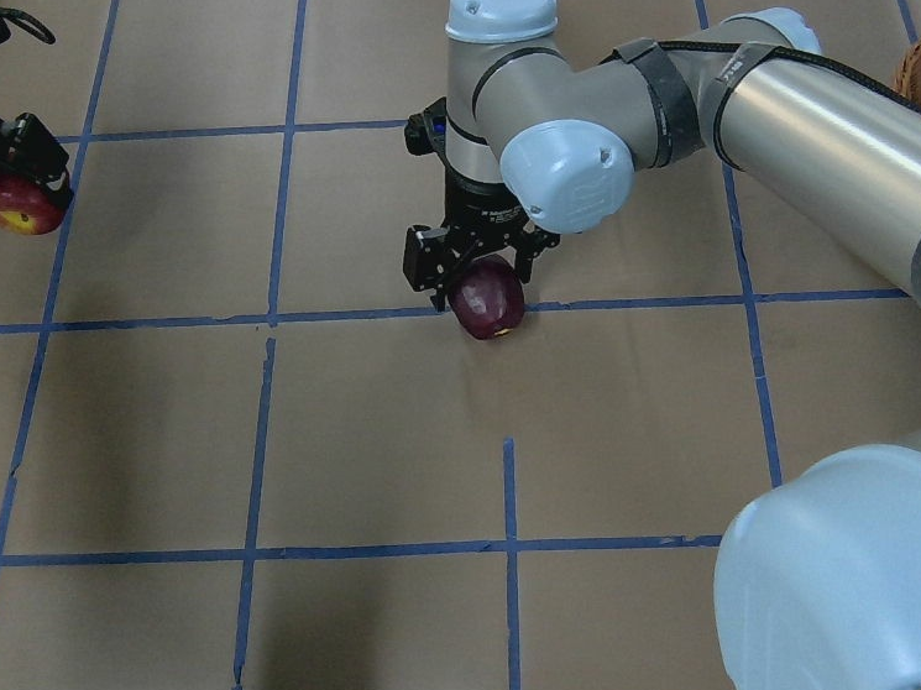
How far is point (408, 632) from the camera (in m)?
0.762
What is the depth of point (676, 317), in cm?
87.0
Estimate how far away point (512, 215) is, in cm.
72.2
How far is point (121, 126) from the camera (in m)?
1.005
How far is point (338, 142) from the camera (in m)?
0.984
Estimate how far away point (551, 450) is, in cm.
82.2
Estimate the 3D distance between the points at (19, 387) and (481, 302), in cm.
47.9
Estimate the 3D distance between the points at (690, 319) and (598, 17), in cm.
40.5
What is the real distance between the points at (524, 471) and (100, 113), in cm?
65.9
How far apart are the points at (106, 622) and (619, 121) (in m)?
0.624
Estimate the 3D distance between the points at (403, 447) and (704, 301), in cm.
33.3
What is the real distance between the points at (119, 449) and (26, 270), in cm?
25.0
